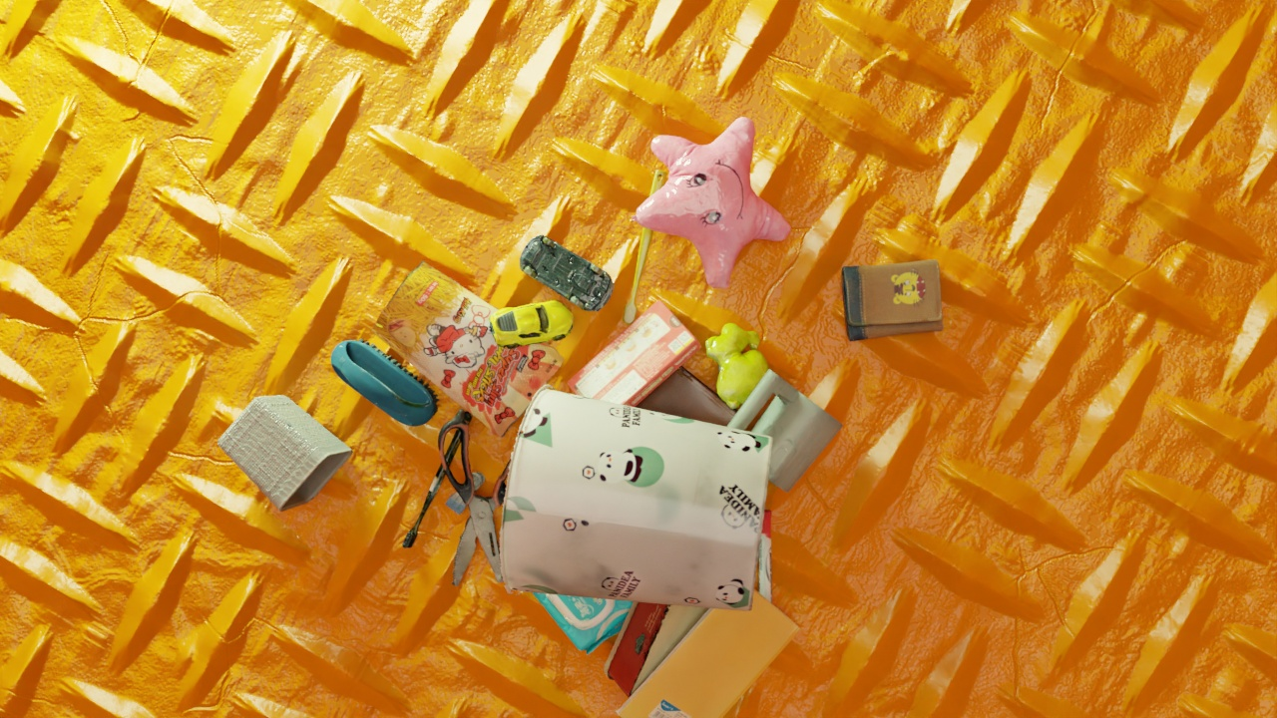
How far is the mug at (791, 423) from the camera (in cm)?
106.4
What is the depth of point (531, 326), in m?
1.072
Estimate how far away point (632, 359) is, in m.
1.081
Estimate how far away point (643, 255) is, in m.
1.102
